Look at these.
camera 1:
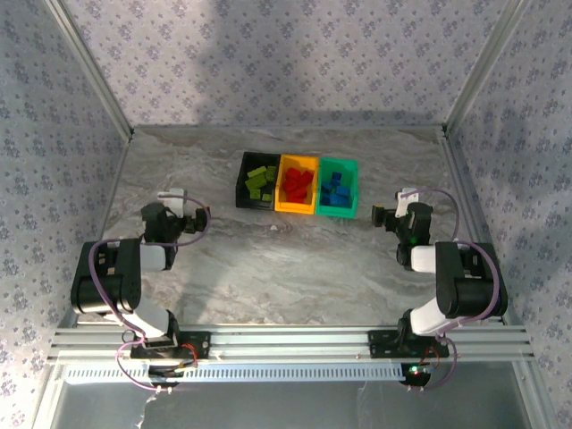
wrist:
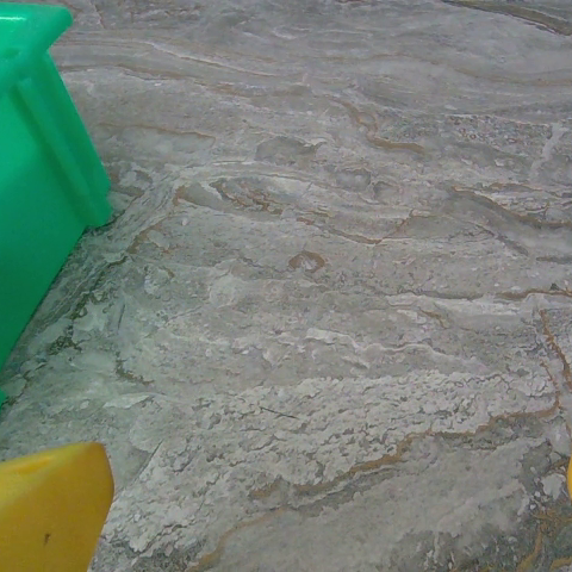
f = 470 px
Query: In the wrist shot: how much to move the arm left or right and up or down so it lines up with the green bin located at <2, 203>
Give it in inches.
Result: 4.4 left and 1.2 up
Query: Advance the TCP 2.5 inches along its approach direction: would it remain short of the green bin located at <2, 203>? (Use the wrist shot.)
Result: yes
